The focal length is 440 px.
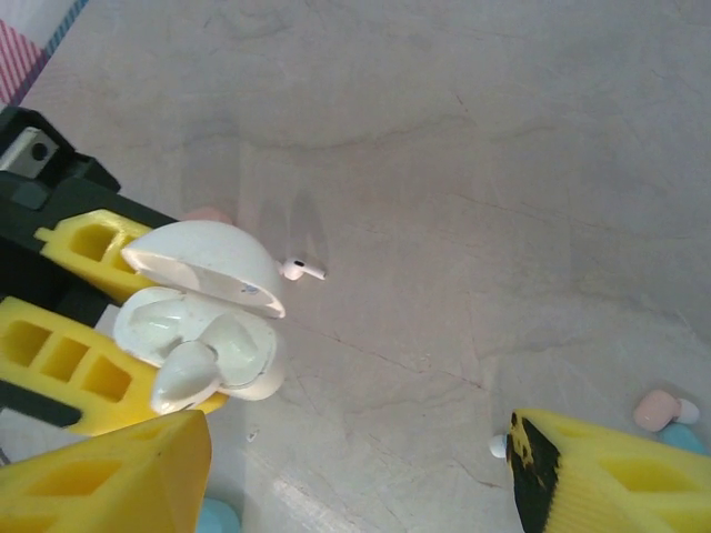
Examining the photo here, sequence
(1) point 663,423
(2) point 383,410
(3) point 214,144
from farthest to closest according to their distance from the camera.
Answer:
1. (3) point 214,144
2. (2) point 383,410
3. (1) point 663,423

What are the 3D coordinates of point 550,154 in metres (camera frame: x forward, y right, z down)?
(0.282, 0.130, -0.073)

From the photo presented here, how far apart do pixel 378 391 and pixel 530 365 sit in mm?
94

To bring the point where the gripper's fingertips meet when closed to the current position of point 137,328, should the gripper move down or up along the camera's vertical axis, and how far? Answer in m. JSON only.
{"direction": "up", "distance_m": 0.018}

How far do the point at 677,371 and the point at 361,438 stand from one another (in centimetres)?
18.0

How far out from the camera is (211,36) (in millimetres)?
438

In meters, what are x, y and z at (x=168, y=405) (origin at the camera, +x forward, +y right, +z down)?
(0.105, -0.044, 0.033)

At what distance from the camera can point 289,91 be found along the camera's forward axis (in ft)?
1.245

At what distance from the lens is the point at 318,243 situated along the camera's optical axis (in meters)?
0.327

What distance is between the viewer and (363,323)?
0.976 ft

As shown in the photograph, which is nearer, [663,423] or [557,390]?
[663,423]

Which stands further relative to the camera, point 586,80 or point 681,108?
point 586,80

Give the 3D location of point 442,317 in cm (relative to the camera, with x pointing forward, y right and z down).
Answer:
(27.9, 5.9, 3.1)

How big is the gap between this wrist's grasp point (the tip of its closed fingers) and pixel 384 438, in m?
0.194

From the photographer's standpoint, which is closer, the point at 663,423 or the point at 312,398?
the point at 663,423

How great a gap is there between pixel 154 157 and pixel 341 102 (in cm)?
19.5

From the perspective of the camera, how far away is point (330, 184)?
33.7 centimetres

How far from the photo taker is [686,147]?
254 mm

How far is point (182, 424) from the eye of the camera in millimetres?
81

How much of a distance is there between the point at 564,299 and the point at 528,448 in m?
0.197

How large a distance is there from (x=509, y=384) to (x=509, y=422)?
0.069ft

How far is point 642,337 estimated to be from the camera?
9.31 inches

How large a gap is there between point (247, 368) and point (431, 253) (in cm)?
20.4

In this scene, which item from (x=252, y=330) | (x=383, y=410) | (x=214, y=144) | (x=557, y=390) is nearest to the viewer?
(x=252, y=330)

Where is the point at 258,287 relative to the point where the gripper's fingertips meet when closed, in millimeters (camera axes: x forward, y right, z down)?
(12, -24, -31)

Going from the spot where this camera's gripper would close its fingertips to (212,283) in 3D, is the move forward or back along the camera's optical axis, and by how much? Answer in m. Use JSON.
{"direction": "forward", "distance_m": 0.024}

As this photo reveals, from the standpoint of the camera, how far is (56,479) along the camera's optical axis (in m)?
0.068
